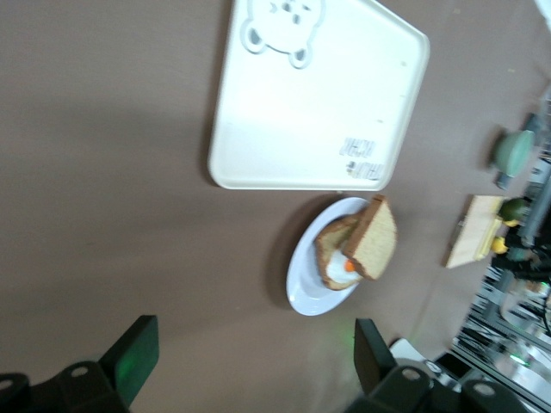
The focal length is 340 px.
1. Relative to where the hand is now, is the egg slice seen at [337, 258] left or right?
Right.
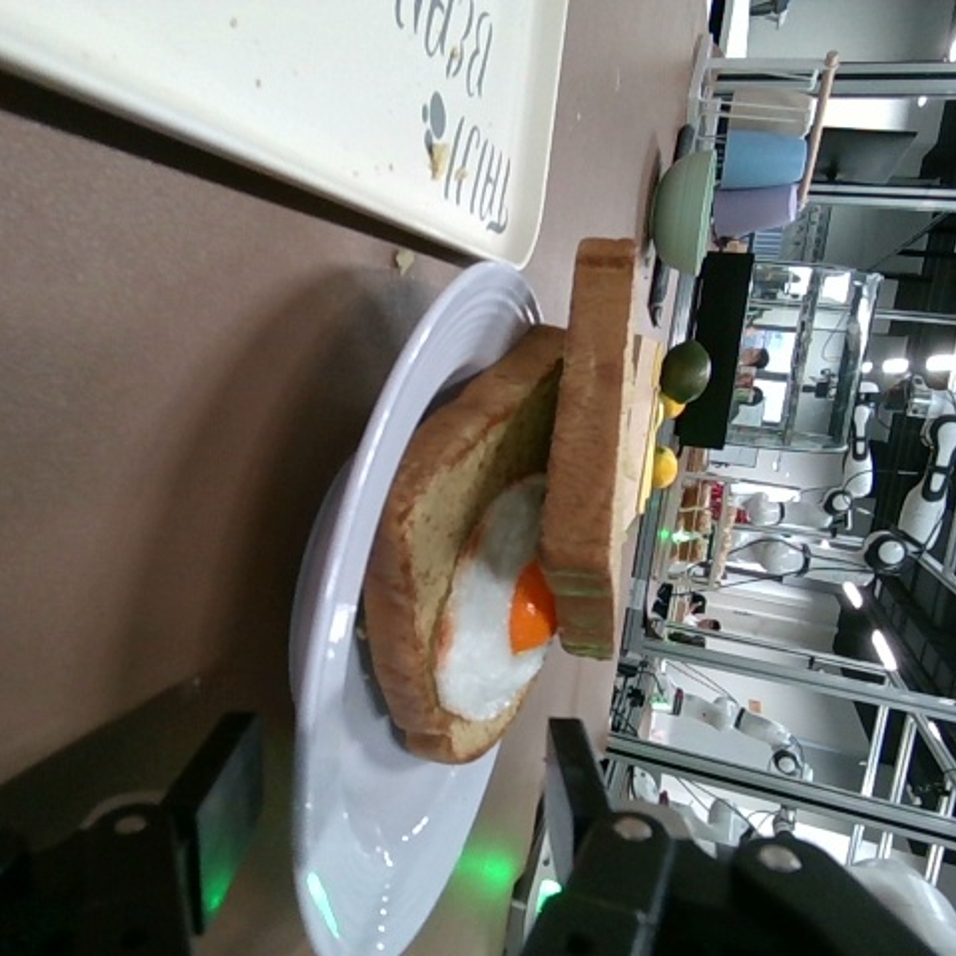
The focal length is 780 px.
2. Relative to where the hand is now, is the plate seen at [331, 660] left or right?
Left.
